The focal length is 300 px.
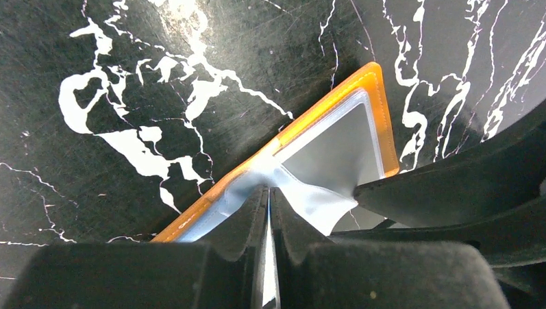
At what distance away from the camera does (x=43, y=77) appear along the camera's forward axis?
0.083 metres

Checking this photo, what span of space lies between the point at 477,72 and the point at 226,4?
18.9 cm

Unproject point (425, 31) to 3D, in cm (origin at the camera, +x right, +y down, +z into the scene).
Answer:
(7.8, -6.3, 15.2)

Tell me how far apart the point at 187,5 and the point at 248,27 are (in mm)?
22

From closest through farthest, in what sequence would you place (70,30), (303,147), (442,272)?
(442,272)
(70,30)
(303,147)

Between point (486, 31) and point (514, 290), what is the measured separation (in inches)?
6.09

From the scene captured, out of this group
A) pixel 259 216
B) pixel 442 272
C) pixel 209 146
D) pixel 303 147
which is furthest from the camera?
pixel 303 147

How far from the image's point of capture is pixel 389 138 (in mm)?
182

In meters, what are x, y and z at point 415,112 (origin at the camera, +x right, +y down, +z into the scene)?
(0.092, -0.027, 0.190)

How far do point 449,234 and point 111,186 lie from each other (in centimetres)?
13.0

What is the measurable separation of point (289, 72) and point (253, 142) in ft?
0.115

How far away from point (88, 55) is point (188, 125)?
4.0 cm

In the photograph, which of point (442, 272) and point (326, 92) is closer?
point (442, 272)

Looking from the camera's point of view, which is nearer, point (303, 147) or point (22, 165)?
point (22, 165)

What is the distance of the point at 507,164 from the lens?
133mm

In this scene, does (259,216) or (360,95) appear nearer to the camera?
(259,216)

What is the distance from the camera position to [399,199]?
0.568 feet

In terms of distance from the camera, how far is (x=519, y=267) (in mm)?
94

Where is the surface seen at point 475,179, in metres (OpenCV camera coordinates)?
(0.099, 0.012, 0.144)

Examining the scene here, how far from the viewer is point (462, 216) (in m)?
0.157

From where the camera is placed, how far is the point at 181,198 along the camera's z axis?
0.436 ft

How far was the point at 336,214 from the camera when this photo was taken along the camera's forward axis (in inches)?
7.79

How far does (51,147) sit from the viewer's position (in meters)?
0.094
